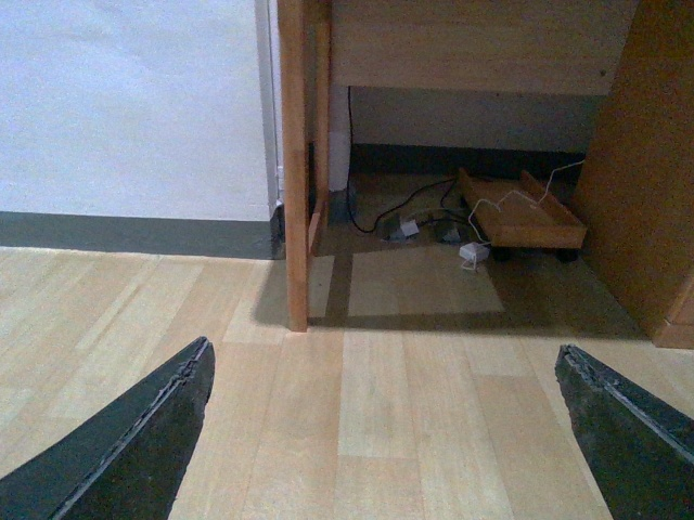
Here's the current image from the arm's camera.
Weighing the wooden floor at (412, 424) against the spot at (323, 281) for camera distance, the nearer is the wooden floor at (412, 424).
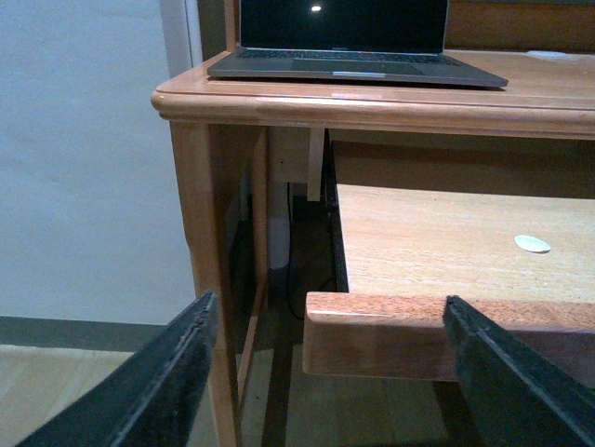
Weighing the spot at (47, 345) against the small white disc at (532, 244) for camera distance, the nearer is the small white disc at (532, 244).
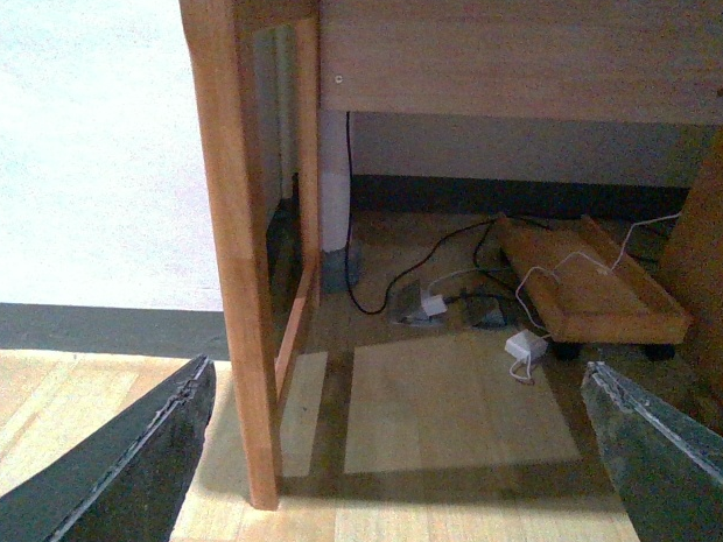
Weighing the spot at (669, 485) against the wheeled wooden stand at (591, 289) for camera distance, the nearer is the spot at (669, 485).
